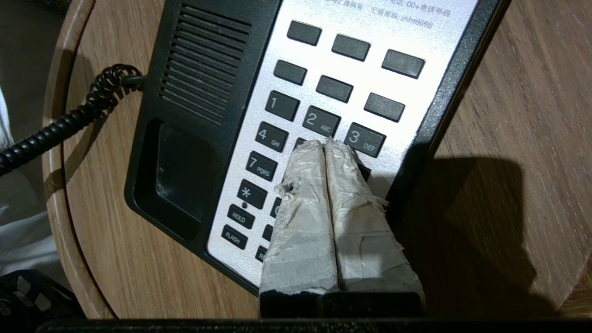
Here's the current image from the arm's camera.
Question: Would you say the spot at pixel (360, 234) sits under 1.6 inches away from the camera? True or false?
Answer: False.

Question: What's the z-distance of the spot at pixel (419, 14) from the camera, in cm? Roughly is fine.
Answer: 11 centimeters from the camera.

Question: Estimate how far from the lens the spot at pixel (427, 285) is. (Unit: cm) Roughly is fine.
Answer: Maybe 15 centimeters.

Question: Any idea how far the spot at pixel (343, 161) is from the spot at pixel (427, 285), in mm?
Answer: Somewhere around 93 millimeters.

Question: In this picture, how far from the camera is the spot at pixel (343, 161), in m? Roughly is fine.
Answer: Roughly 0.11 meters.

